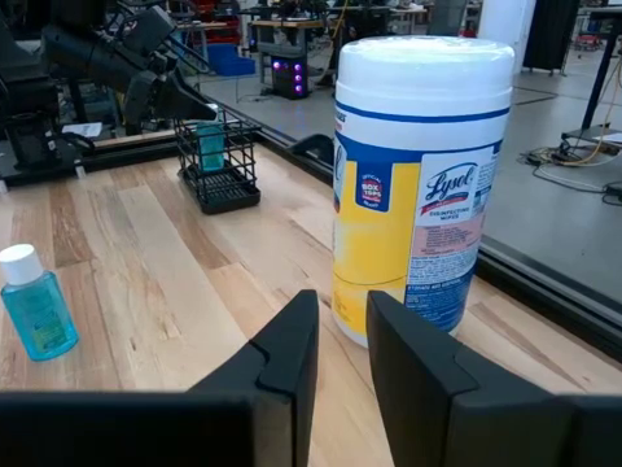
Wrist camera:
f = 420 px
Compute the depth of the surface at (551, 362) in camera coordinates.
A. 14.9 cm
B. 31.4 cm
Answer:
B.
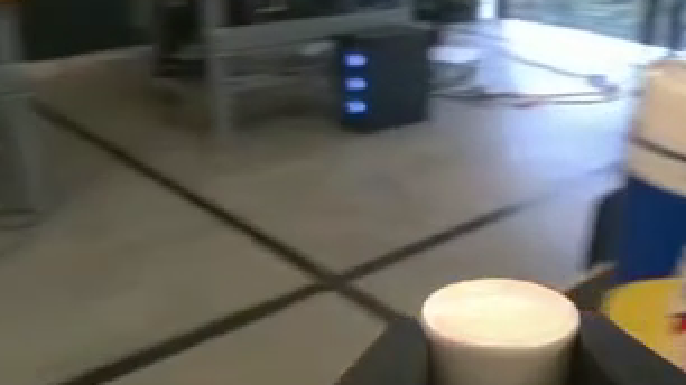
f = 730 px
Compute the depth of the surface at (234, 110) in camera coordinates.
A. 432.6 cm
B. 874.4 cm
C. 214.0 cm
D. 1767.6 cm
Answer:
A.
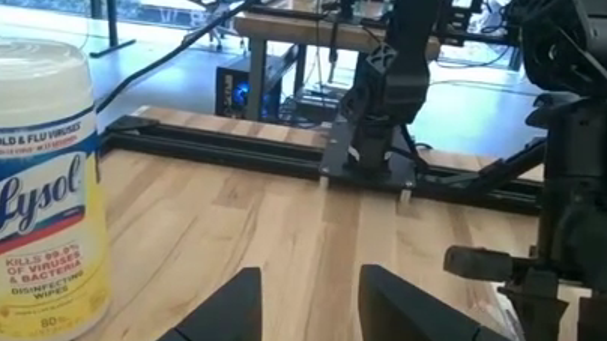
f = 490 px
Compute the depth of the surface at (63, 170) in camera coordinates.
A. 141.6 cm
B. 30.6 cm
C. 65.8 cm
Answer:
B.
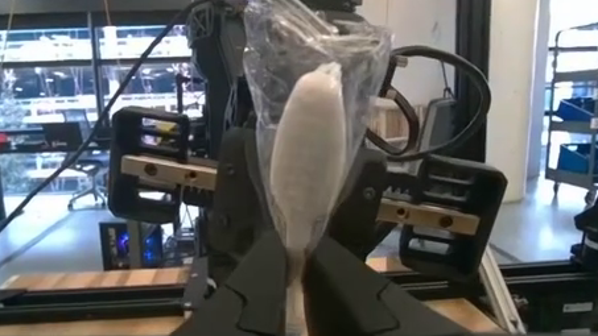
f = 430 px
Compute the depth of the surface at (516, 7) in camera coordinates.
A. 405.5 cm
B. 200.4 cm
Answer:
A.
